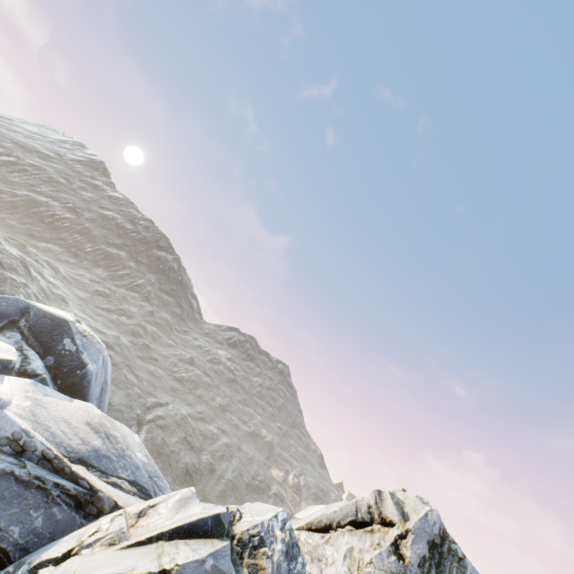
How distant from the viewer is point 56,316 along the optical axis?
16203mm

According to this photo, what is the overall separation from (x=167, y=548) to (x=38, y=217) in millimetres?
81599

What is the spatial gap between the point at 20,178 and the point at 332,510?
3628 inches

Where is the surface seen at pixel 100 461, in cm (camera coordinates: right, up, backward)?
(-727, -679, -1116)

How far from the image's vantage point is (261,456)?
5403 cm

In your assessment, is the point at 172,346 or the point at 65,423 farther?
the point at 172,346

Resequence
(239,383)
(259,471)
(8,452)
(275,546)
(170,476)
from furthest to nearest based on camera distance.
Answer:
(239,383)
(259,471)
(170,476)
(8,452)
(275,546)

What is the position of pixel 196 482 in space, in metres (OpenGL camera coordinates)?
(-9.78, -21.26, -31.14)

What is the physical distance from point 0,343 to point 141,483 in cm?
838

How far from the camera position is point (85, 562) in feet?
16.6

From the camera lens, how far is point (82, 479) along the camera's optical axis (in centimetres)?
742

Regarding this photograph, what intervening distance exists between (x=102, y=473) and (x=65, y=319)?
941cm

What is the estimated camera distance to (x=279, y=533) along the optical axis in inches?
252

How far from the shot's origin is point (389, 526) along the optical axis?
6.63 meters

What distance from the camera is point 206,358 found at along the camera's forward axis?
74.8 m

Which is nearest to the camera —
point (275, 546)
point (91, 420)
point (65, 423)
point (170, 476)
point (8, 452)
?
point (275, 546)

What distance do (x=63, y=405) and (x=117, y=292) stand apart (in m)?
58.5

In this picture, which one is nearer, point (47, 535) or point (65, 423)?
point (47, 535)

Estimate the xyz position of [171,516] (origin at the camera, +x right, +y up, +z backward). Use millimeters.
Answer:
(-2726, -5421, -6789)

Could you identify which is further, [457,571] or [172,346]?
[172,346]

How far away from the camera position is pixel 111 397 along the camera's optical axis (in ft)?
96.4

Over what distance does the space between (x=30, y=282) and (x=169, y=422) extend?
22.8 m

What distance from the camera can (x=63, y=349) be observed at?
1558 cm
